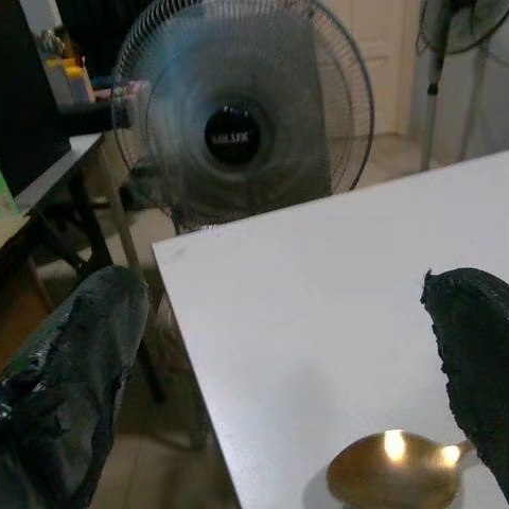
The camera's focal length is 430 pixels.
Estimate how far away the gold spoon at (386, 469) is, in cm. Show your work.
Physical span ≈ 5.9 cm
Endpoints: (327, 469), (458, 469)
Span in the image = 458 − 327 = 131 px
Distance = focal length × physical span ÷ span in the image = 430 × 5.9 ÷ 131 = 19.4 cm
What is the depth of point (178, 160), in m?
0.774
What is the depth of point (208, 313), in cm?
33.0
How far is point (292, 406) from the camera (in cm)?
24.5
